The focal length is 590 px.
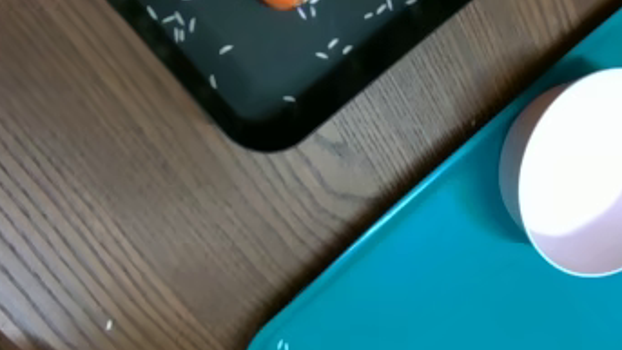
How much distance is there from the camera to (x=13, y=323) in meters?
0.31

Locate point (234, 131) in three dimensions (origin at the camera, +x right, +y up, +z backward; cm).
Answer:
(-3.6, 2.1, -30.4)

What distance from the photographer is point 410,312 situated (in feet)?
1.16

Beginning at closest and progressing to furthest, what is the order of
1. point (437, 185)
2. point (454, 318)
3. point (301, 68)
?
point (301, 68) < point (437, 185) < point (454, 318)

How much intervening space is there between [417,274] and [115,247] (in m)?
0.17

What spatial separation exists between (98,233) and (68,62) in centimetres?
8.2

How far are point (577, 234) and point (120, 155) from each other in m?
0.26

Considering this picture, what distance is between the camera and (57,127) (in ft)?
0.98

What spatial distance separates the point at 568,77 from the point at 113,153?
256 millimetres

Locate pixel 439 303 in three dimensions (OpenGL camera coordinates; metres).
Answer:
(0.081, -0.081, -0.358)

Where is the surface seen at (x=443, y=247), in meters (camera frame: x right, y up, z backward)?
(0.081, -0.044, -0.350)

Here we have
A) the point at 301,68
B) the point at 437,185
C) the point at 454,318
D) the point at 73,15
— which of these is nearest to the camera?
the point at 73,15

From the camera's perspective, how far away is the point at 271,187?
32.4 centimetres

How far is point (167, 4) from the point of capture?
11.56 inches

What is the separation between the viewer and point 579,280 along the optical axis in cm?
37.8

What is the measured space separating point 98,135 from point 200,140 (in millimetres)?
46

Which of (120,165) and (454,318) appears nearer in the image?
(120,165)

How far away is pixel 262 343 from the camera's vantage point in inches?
12.98

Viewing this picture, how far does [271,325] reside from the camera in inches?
12.75

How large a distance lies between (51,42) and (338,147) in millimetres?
142

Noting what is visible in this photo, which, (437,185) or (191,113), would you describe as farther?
(437,185)

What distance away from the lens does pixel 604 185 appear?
1.147 ft
